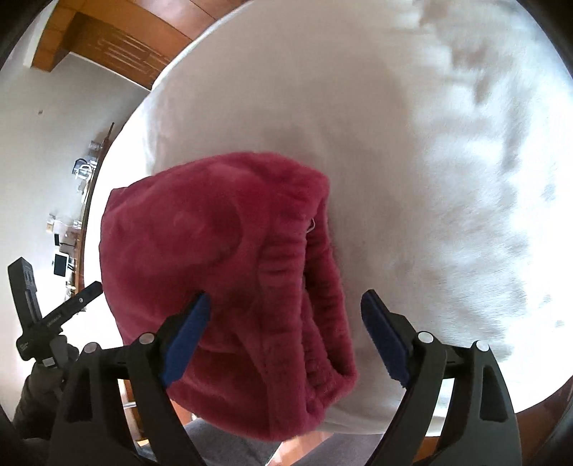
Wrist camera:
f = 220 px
**Question:** Is point [173, 283] nearer than 0.07 m to the camera or not?
**Answer:** no

**Question:** If you measured straight from point [173, 283] to point [454, 238] with a ruler, what would you get? No need to be exact.
**Answer:** about 0.18 m

**Question:** Which is at less depth: point [353, 132] or point [454, 238]?
**Answer:** point [454, 238]

**Question:** Length of the straight line joining point [364, 189] and point [431, 100]? No need to be exact.
**Answer:** about 0.09 m

**Question:** I'd like the distance from the camera to point [373, 354]. No need to be exact.
**Answer:** about 0.14 m

